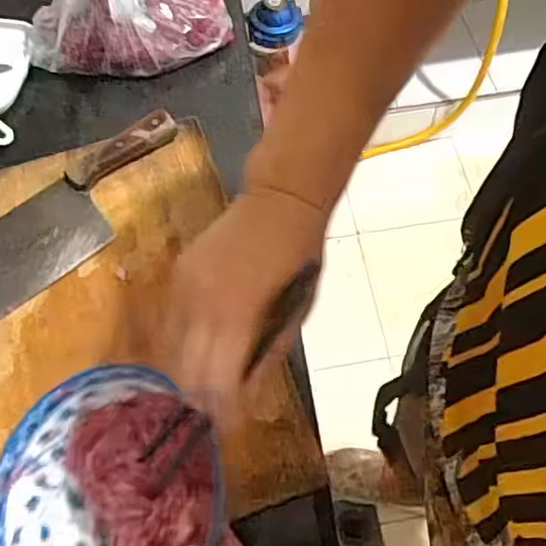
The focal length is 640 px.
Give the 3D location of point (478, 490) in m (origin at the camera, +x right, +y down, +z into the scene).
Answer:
(0.097, 0.101, 0.315)

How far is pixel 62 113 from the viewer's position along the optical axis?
672 millimetres

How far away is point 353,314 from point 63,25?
0.889 m

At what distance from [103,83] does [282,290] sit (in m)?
0.471

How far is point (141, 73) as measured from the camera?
69.3cm

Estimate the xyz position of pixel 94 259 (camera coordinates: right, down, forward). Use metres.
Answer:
(-0.161, -0.014, 0.584)

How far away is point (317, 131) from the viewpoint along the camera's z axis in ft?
1.174

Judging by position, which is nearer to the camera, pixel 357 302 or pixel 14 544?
pixel 14 544

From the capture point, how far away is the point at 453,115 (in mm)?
1443

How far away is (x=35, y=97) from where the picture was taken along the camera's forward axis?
0.681 meters

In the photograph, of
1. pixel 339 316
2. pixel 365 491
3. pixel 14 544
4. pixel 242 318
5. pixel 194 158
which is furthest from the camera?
pixel 339 316

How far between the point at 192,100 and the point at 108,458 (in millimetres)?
386

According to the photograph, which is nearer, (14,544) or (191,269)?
(191,269)

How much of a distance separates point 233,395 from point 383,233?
1161 mm

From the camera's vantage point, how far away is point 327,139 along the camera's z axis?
1.177ft

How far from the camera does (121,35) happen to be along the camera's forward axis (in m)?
0.660

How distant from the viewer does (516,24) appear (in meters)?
1.412

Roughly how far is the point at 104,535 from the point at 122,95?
0.443 meters

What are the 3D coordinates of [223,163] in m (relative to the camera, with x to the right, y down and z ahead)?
(-0.051, -0.111, 0.642)

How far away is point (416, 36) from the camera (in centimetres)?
34.7

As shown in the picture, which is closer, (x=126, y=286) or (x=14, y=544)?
(x=14, y=544)

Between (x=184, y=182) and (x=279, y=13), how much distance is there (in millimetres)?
398

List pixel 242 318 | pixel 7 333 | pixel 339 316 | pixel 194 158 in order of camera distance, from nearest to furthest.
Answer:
1. pixel 242 318
2. pixel 7 333
3. pixel 194 158
4. pixel 339 316
